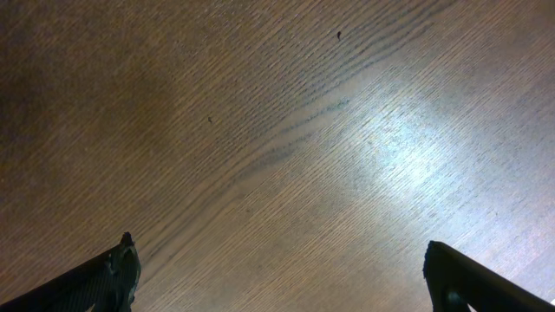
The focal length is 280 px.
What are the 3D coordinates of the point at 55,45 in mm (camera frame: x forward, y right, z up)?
(142, -111, 56)

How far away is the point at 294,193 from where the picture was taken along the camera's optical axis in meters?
0.20

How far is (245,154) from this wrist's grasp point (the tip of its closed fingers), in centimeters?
9.8

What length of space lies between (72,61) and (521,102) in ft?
1.04

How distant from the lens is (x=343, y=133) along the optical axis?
0.20m

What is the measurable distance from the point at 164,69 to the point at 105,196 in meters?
0.09

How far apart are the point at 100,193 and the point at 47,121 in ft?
0.16

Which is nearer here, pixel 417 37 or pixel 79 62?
pixel 79 62

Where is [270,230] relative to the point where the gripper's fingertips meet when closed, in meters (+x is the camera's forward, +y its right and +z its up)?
(0.113, -0.003, -0.021)

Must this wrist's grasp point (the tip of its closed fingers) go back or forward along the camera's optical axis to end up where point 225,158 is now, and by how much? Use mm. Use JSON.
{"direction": "forward", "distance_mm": 87}

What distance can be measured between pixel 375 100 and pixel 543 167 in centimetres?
19.5

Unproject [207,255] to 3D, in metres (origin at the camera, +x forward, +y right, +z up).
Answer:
(0.201, -0.048, -0.072)

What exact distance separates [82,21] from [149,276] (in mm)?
162

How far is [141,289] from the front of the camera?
0.20 meters

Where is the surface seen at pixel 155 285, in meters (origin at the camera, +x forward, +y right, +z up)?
(0.199, -0.085, -0.093)

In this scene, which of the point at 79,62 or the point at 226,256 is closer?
the point at 79,62

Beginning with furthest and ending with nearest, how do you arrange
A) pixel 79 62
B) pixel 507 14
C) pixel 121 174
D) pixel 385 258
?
1. pixel 385 258
2. pixel 507 14
3. pixel 121 174
4. pixel 79 62

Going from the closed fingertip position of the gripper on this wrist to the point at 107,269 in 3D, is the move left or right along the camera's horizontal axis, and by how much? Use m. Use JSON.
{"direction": "left", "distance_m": 0.047}

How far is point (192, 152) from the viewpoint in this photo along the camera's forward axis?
0.576 feet

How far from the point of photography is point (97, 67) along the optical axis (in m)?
0.15

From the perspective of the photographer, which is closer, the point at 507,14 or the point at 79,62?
the point at 79,62

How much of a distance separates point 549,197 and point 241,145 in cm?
30.8

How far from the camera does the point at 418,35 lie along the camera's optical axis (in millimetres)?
187

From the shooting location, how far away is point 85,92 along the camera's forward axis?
151 mm

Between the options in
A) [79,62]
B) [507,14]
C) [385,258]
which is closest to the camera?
[79,62]

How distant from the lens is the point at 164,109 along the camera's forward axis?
0.16 m

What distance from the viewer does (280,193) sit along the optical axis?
0.655ft
